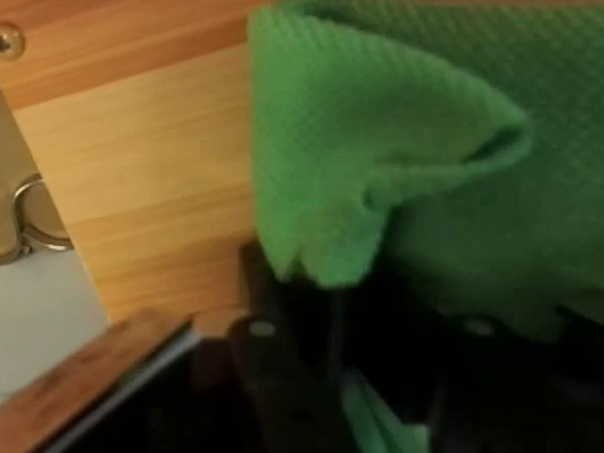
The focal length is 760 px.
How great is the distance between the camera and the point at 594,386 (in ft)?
0.40

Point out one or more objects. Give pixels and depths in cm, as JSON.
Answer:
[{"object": "counter", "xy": [127, 183], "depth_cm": 16.9}]

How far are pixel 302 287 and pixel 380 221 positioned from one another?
0.02 metres

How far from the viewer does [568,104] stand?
0.411 ft

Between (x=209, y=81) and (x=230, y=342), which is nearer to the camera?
(x=230, y=342)

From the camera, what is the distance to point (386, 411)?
149mm

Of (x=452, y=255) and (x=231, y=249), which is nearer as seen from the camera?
(x=452, y=255)

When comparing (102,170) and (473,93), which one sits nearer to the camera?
(473,93)

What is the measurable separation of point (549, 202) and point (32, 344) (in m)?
0.19

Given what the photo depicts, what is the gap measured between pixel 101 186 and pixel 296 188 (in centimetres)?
5.4

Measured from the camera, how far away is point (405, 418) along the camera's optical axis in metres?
0.14

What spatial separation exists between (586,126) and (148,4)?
8.2 centimetres

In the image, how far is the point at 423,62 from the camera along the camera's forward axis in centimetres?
12.0

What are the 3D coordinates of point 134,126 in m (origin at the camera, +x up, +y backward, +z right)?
(0.022, -0.163, -0.037)

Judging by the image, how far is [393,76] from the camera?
0.12m

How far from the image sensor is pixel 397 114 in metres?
0.13

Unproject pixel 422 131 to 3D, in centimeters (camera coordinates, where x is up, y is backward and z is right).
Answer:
(1.5, -12.7, 1.9)

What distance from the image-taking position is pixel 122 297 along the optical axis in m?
0.18
